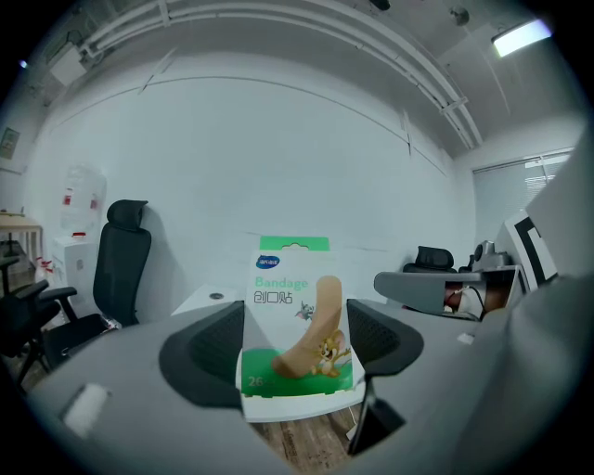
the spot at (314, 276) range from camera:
94 mm
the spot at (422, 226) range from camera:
1096 mm
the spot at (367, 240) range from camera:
903 mm
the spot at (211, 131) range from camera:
631 mm
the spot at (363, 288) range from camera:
910 mm
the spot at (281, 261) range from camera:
95 mm
